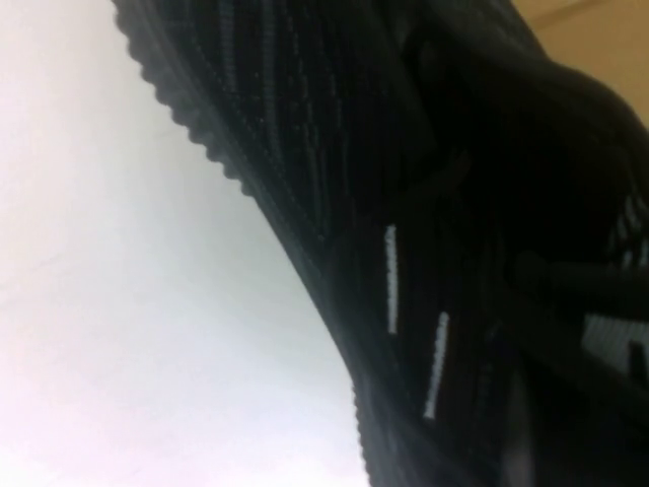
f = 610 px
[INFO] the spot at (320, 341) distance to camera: 13.8in
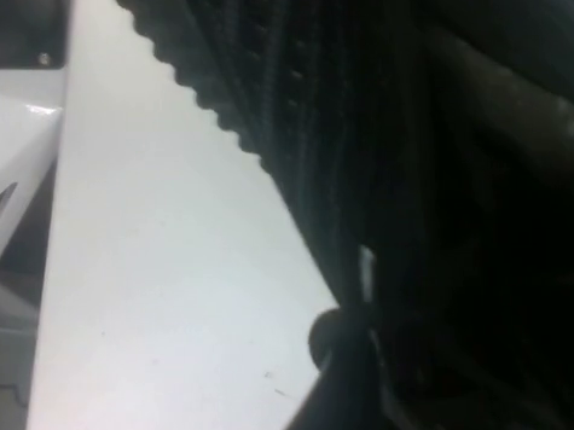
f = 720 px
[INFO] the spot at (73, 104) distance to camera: 18.6in
